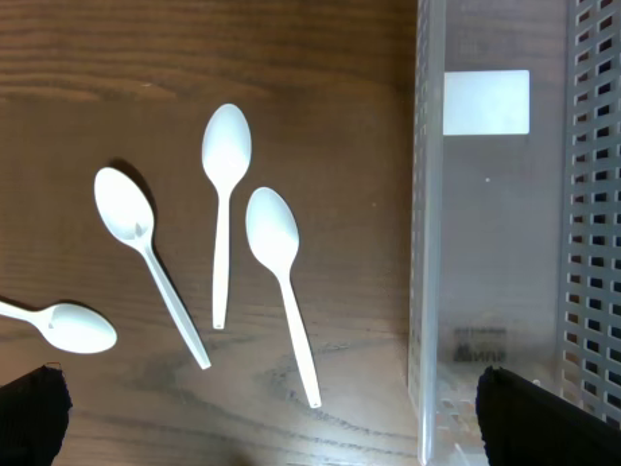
the spot at column 305, row 326 distance to camera (mm) = 328
viewer distance to the spot at column 472, row 314 (mm) = 327
depth reading for the spot at column 306, row 447 (mm) = 329
distance camera to the spot at column 513, row 131 (mm) = 325
